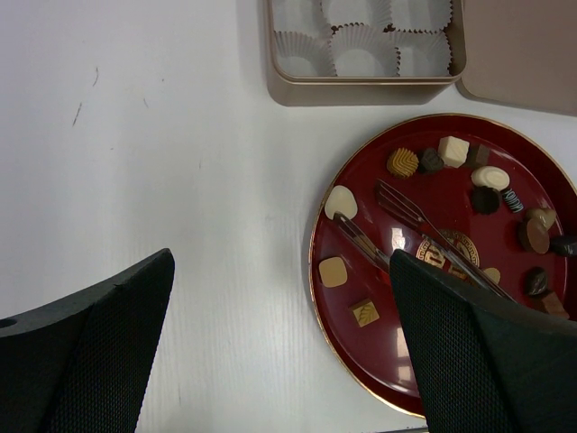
Question: Which side is the lid near x=519, y=41 on compared to the round red plate near x=373, y=352 in the image, right or left?
Answer: right

Question: Judging by the image, which way, down or up, should the round red plate near x=373, y=352 go to reach the lid near x=519, y=41?
Answer: up

